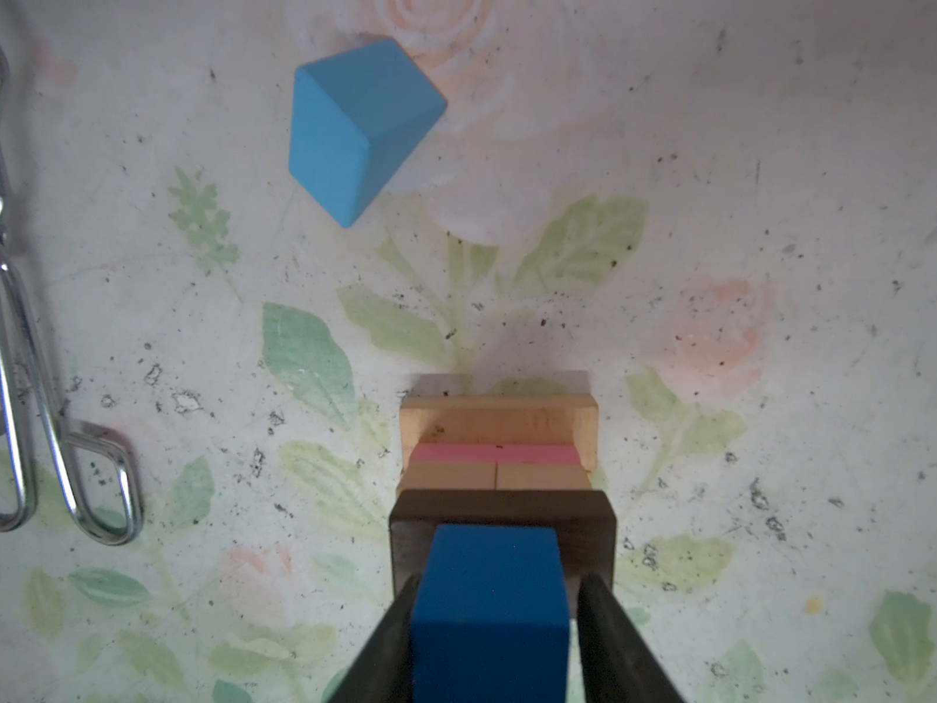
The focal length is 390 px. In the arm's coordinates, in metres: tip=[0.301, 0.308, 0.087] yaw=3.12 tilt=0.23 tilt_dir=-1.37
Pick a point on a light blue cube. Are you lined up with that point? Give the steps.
Light blue cube: pixel (354, 122)
Spot straight below the gripper: (498, 598)
Error right in the picture ≈ -0.044 m
Error up in the picture ≈ 0.110 m
Picture right, in the arm's axes = (cos(yaw), sin(yaw)) = (cos(3.12), sin(3.12)) = (-1.000, 0.022)
Picture up, in the arm's axes = (-sin(yaw), cos(yaw)) = (-0.022, -1.000)
Move = error right · picture right + error up · picture up = -0.044 · (-1.000, 0.022) + 0.110 · (-0.022, -1.000) = (0.042, -0.111) m
Target = tip + move = (0.301, 0.308) + (0.042, -0.111) = (0.343, 0.197) m
Length of the move = √(0.042² + (-0.111)²) = 0.119 m
Lined up (within 0.02 m)? 0.119 ≥ 0.02, so no
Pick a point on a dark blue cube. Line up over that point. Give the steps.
Dark blue cube: pixel (491, 614)
Spot straight below the gripper: (498, 598)
Error right in the picture ≈ 0.000 m
Error up in the picture ≈ 0.013 m (as if seen from straight overhead; perspective puts the point's pixel below the landing spot)
Picture right, in the arm's axes = (cos(yaw), sin(yaw)) = (cos(3.12), sin(3.12)) = (-1.000, 0.022)
Picture up, in the arm's axes = (-sin(yaw), cos(yaw)) = (-0.022, -1.000)
Move = error right · picture right + error up · picture up = 0.000 · (-1.000, 0.022) + 0.013 · (-0.022, -1.000) = (0.000, -0.013) m
Target = tip + move = (0.301, 0.308) + (0.000, -0.013) = (0.301, 0.295) m
Length of the move = √(0.000² + (-0.013)²) = 0.013 m
Lined up already (within 0.02 m)? 0.013 < 0.02, so yes
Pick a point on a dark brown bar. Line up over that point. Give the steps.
Dark brown bar: pixel (591, 529)
Spot straight below the gripper: (498, 598)
Error right in the picture ≈ 0.024 m
Error up in the picture ≈ 0.011 m
Picture right, in the arm's axes = (cos(yaw), sin(yaw)) = (cos(3.12), sin(3.12)) = (-1.000, 0.022)
Picture up, in the arm's axes = (-sin(yaw), cos(yaw)) = (-0.022, -1.000)
Move = error right · picture right + error up · picture up = 0.024 · (-1.000, 0.022) + 0.011 · (-0.022, -1.000) = (-0.024, -0.010) m
Target = tip + move = (0.301, 0.308) + (-0.024, -0.010) = (0.277, 0.298) m
Length of the move = √((-0.024)² + (-0.010)²) = 0.026 m
Lined up already (within 0.02 m)? 0.026 ≥ 0.02, so no
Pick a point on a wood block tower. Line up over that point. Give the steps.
Wood block tower: pixel (500, 419)
Spot straight below the gripper: (498, 598)
Error right in the picture ≈ -0.002 m
Error up in the picture ≈ 0.020 m
Picture right, in the arm's axes = (cos(yaw), sin(yaw)) = (cos(3.12), sin(3.12)) = (-1.000, 0.022)
Picture up, in the arm's axes = (-sin(yaw), cos(yaw)) = (-0.022, -1.000)
Move = error right · picture right + error up · picture up = -0.002 · (-1.000, 0.022) + 0.020 · (-0.022, -1.000) = (0.002, -0.020) m
Target = tip + move = (0.301, 0.308) + (0.002, -0.020) = (0.303, 0.288) m
Length of the move = √(0.002² + (-0.020)²) = 0.02010 m
Lined up already (within 0.02 m)? 0.02010 ≥ 0.02, so no
